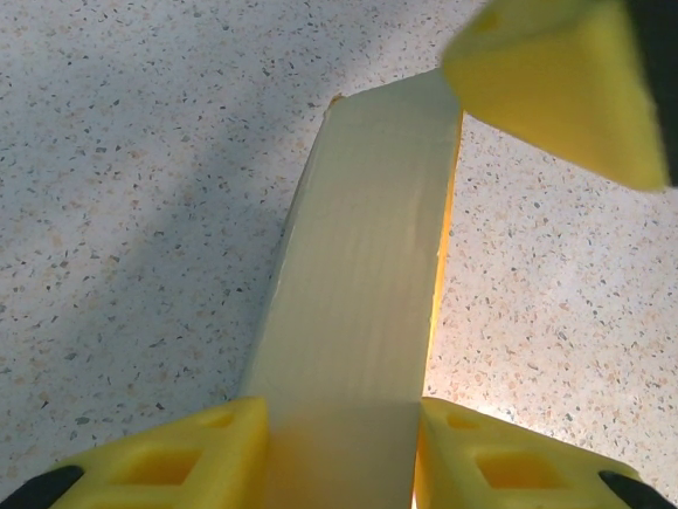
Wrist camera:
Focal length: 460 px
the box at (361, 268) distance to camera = 4 in
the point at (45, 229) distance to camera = 8 in
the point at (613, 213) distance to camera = 11 in
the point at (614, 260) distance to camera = 11 in
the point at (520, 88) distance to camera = 3 in
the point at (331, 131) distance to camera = 5 in
